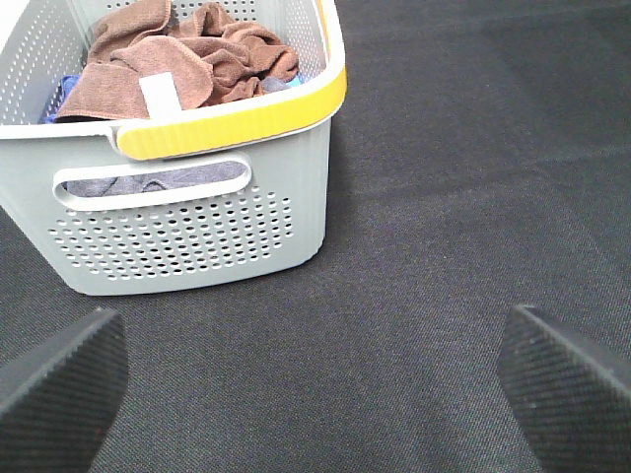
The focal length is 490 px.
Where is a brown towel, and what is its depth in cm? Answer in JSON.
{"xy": [188, 59], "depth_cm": 43.1}
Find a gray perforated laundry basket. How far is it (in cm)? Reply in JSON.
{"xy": [188, 237], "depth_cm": 36.4}
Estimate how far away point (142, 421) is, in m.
0.354
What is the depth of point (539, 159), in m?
0.519
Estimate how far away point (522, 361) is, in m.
0.111
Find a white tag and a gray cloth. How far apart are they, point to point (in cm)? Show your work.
White tag: pixel (158, 96), depth ≈ 40.5 cm
Gray cloth: pixel (167, 181), depth ≈ 38.5 cm
Gap in the image plane ≈ 7.4 cm
Depth gap = 40.5 − 38.5 = 2.0 cm
Distance = √(gap in the image plane² + depth gap²) = √(7.4² + 2.0²) = 7.7 cm
